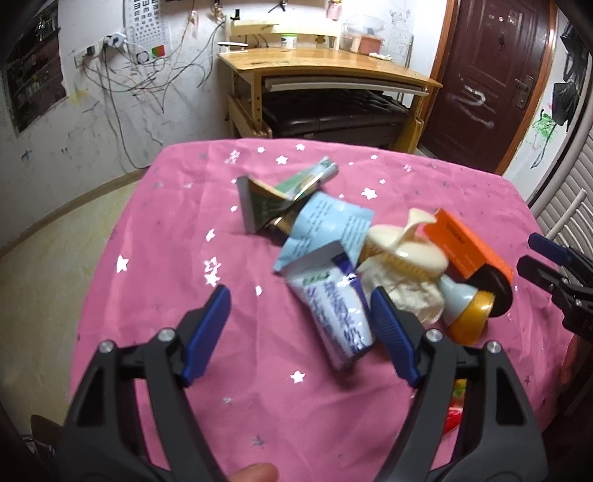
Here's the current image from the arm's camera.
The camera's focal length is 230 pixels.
Looking through the camera, the green foil pack at (282, 197) is about 16.7 cm away.
Measured from the camera, the farther of the orange box at (467, 245) and pixel (234, 166) is pixel (234, 166).
From the lens, the light blue wrapper at (326, 226) is about 16.2 cm away.
As the crow flies, the orange box at (467, 245) to the green foil pack at (282, 197) is 14.5 cm.
Going straight from the yellow cap at (466, 314) to the light blue wrapper at (326, 226) covers 11.7 cm.
